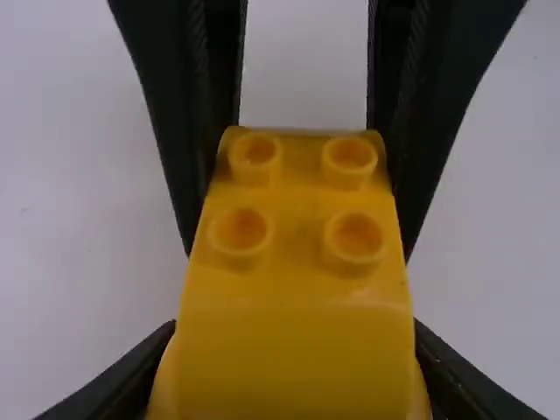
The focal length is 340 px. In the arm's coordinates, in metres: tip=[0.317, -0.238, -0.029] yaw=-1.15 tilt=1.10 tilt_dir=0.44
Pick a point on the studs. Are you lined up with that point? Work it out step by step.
Studs: at (352, 239)
Spot straight below the gripper: (289, 337)
Offset right in the image ≈ 0.012 m
Offset up in the image ≈ 0.001 m
Image right, in the arm's axes = (cos(yaw), sin(yaw)) = (cos(-1.15), sin(-1.15)) = (0.408, -0.913)
Image up, in the arm's axes = (-sin(yaw), cos(yaw)) = (0.913, 0.408)
Move = offset right · image right + offset up · image up = 0.012 · (0.408, -0.913) + 0.001 · (0.913, 0.408) = (0.006, -0.011) m
Target = tip + move = (0.317, -0.238) + (0.006, -0.011) = (0.323, -0.249) m
Length of the move = √(0.006² + (-0.011)²) = 0.013 m
Lined up (within 0.02 m)? 0.013 < 0.02, so yes
